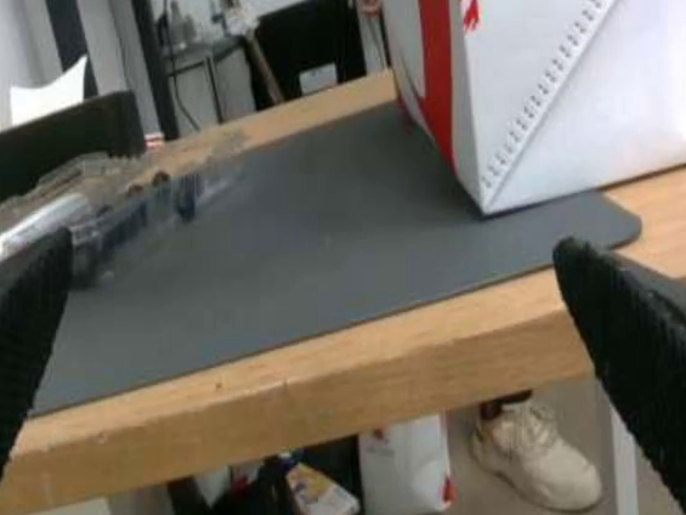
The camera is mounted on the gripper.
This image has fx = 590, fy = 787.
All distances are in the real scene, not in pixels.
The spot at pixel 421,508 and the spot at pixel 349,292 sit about 46 in from each other.
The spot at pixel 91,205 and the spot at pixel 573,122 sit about 14 in from each other.
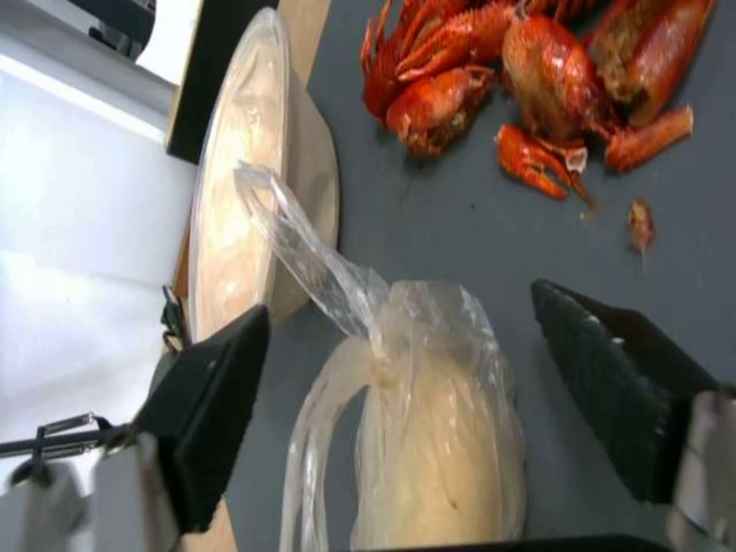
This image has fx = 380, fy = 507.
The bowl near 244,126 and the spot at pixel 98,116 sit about 12 in from each other.
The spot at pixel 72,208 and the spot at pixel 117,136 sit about 4 in from each other.
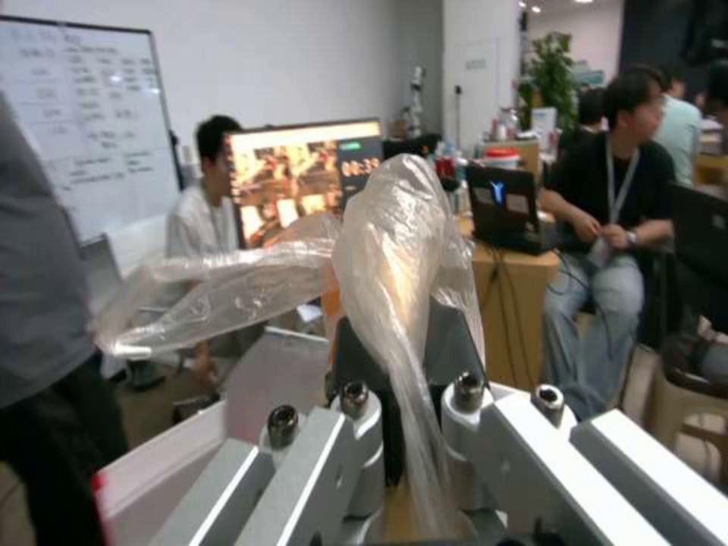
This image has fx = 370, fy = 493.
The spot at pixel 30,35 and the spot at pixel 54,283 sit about 68 in from each other.
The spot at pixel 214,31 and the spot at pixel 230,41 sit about 6 in from each other.
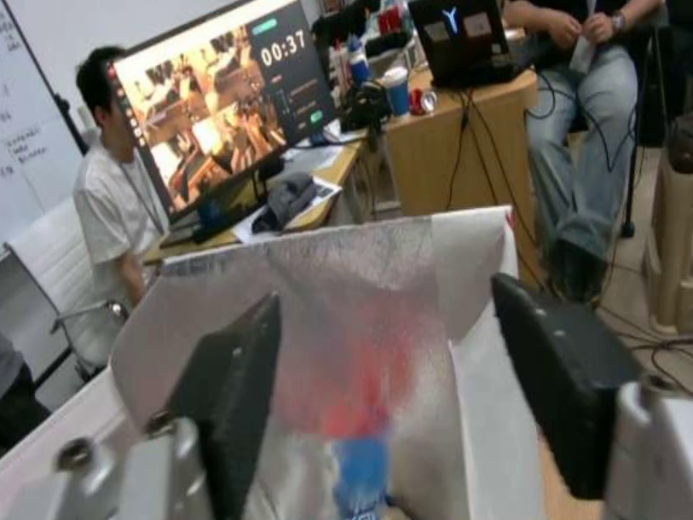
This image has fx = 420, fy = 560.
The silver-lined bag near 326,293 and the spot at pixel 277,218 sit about 36 in from each other.
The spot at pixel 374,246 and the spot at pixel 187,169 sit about 42 in from each other.
